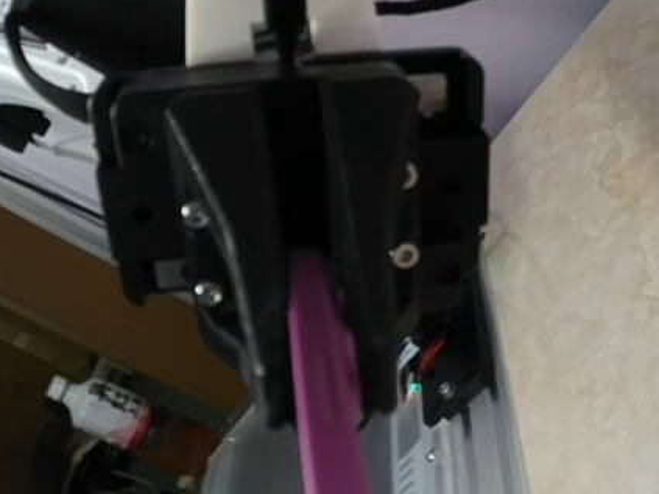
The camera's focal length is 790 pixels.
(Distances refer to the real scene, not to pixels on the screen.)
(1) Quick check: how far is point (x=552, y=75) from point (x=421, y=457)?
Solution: I'd say 35.0 cm.
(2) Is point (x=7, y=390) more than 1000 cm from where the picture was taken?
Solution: No.
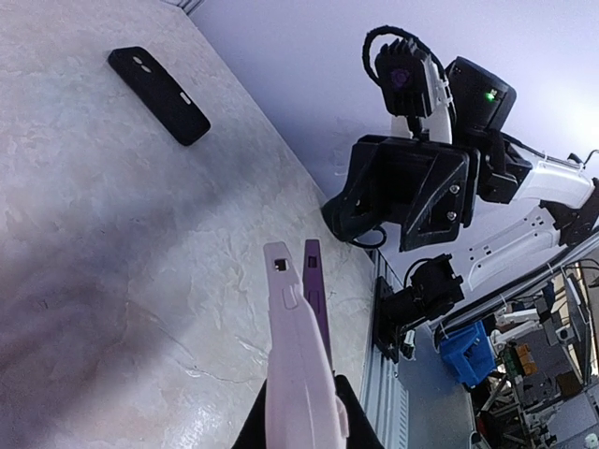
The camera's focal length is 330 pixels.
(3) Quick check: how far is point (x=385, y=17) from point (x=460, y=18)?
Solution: I'd say 16.1 cm.
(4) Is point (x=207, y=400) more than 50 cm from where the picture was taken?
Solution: No.
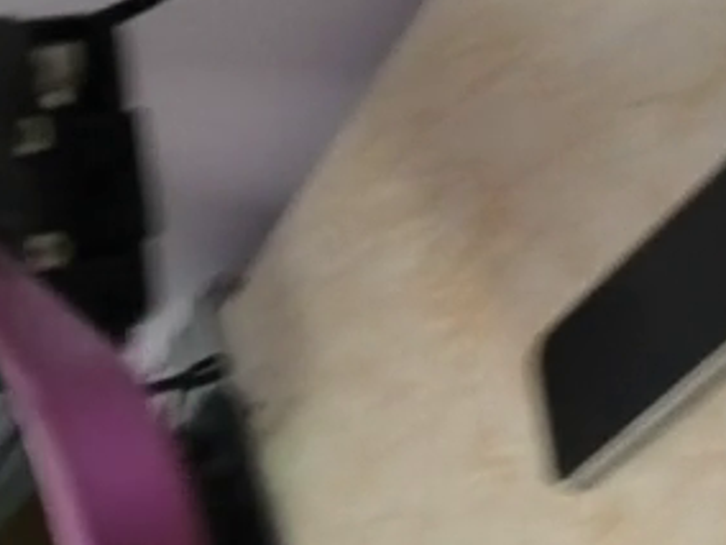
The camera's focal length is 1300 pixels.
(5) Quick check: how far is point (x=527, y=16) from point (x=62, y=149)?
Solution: I'd say 39.3 cm.
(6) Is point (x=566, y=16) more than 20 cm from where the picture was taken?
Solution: Yes.
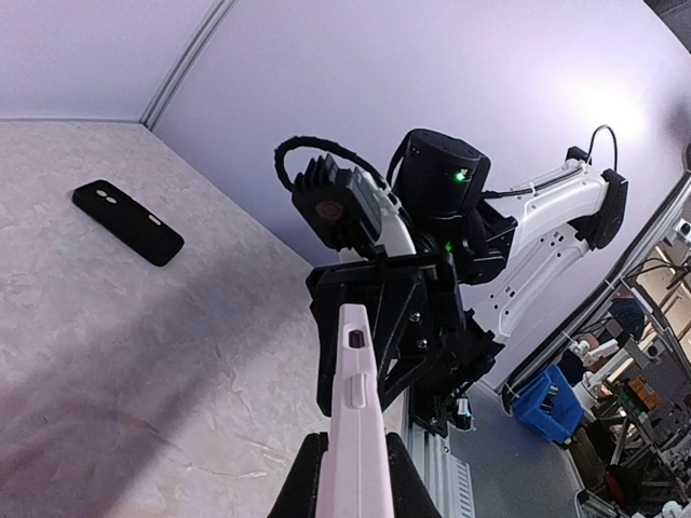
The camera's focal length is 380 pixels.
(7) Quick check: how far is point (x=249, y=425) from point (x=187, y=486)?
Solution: I'd say 9.5 cm.
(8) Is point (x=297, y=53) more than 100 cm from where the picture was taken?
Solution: No.
